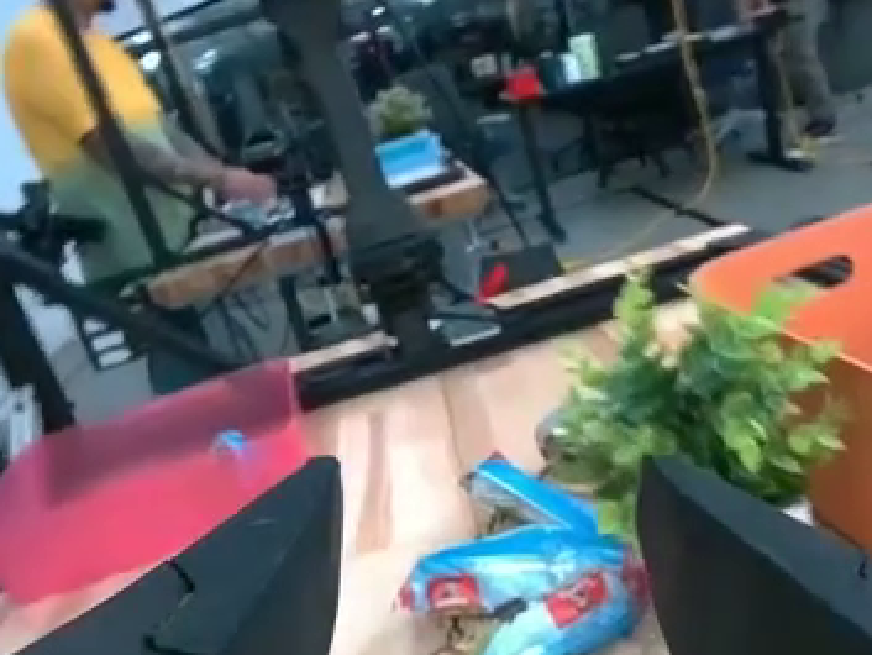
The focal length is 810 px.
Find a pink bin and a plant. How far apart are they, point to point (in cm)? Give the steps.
Pink bin: at (151, 510), depth: about 58.4 cm
Plant: at (712, 401), depth: about 30.3 cm
Gap in the image plane: about 32.2 cm
Depth gap = 58.4 - 30.3 = 28.1 cm
Straight-line distance = sqrt(gap in the image plane^2 + depth gap^2) = sqrt(32.2^2 + 28.1^2) = 42.7 cm
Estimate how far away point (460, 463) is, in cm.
60.3
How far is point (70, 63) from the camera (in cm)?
181.0
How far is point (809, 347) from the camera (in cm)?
30.2
